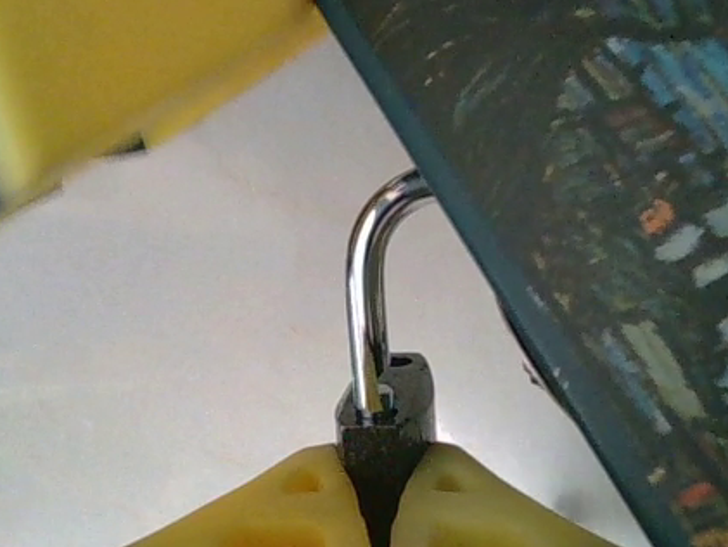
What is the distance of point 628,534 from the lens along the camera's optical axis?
0.141m

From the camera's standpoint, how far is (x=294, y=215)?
20.8cm

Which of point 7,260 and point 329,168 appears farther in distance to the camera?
point 7,260

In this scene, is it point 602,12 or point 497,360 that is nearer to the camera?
point 602,12

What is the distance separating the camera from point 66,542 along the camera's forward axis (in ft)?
0.971

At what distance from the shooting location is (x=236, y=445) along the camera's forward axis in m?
0.224

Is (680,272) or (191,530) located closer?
(680,272)

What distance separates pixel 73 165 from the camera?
0.066 meters

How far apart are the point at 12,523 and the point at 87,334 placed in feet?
0.379

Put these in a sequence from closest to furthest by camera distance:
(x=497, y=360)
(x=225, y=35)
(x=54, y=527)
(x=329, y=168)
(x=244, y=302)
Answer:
(x=225, y=35) → (x=497, y=360) → (x=329, y=168) → (x=244, y=302) → (x=54, y=527)

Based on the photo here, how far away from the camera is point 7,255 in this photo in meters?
0.350

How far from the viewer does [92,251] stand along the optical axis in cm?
29.0

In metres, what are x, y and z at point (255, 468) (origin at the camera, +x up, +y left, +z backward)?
(-0.061, 0.034, -0.217)

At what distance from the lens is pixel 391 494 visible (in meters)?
0.082

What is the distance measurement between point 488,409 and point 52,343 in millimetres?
229

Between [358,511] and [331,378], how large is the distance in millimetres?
121

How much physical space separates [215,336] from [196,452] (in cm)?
4.2

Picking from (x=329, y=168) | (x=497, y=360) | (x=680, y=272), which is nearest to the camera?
(x=680, y=272)

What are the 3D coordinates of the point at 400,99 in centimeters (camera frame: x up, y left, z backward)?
(1.8, -0.4, -6.9)

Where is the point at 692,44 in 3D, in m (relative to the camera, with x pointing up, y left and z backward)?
(0.018, -0.025, -0.051)

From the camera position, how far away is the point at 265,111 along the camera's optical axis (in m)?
0.219

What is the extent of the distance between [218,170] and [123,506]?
5.39 inches

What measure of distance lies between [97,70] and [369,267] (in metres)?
0.040
